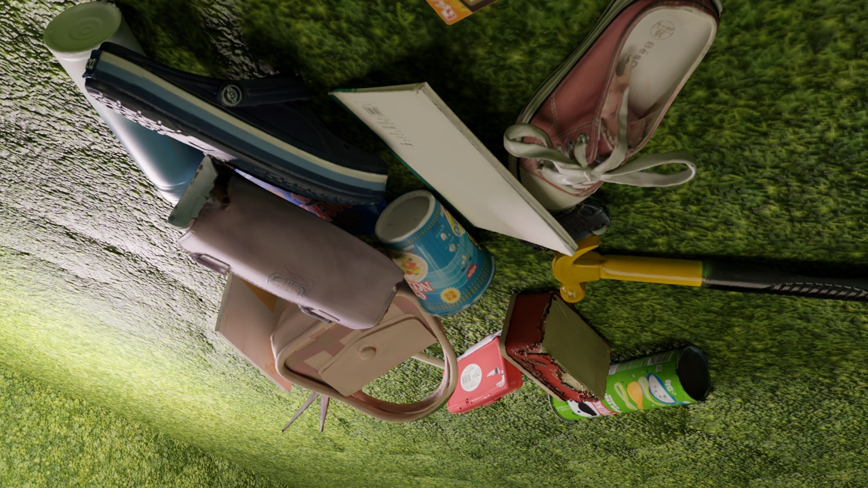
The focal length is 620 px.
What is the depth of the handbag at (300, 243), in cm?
60.3
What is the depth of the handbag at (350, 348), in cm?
77.9
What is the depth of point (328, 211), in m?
0.644
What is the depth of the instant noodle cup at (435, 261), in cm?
64.6
